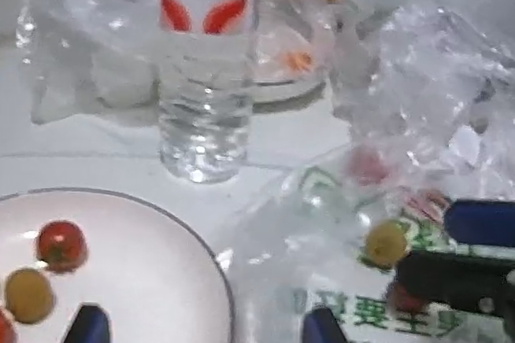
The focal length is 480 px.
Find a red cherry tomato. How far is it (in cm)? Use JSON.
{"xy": [62, 246], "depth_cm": 25.1}
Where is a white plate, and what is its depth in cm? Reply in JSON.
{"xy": [158, 282], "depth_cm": 25.8}
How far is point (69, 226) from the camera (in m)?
0.260
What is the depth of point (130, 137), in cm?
39.1
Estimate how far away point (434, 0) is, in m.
0.298
